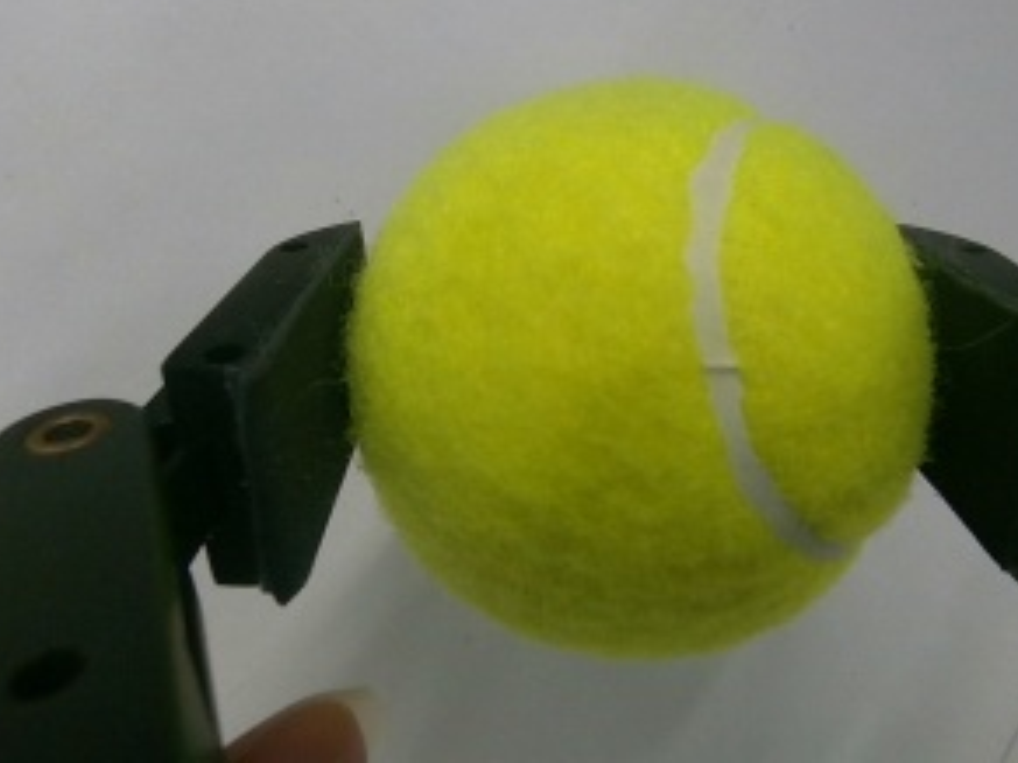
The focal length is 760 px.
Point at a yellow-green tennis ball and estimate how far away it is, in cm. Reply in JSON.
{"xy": [641, 369], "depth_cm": 7.5}
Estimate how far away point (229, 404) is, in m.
0.074
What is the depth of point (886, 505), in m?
0.086
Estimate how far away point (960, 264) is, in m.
0.097
